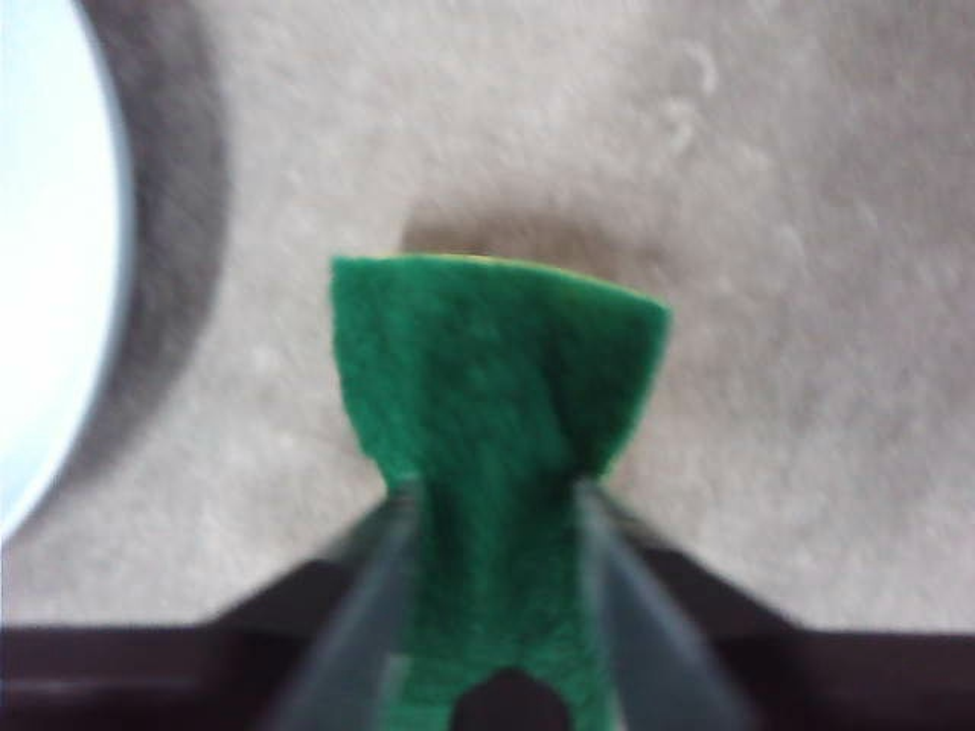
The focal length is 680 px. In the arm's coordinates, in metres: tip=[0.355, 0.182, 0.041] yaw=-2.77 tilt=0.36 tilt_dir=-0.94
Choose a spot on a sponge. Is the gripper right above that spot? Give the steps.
Sponge: pixel (495, 373)
Where the gripper would land: (498, 496)
Error right in the image ≈ 0.000 m
Error up in the image ≈ 0.024 m
Image right, in the arm's axes = (cos(yaw), sin(yaw)) = (cos(-2.77), sin(-2.77)) = (-0.932, -0.363)
Image up, in the arm's axes = (-sin(yaw), cos(yaw)) = (0.363, -0.932)
Move = error right × image right + error up × image up = 0.000 × (-0.932, -0.363) + 0.024 × (0.363, -0.932) = (0.009, -0.022) m
Goal = tip + move = (0.355, 0.182) + (0.009, -0.022) = (0.364, 0.160) m
Distance to move = √(0.009² + (-0.022)²) = 0.024 m
Lined up (within 0.02 m)? 0.024 ≥ 0.02, so no
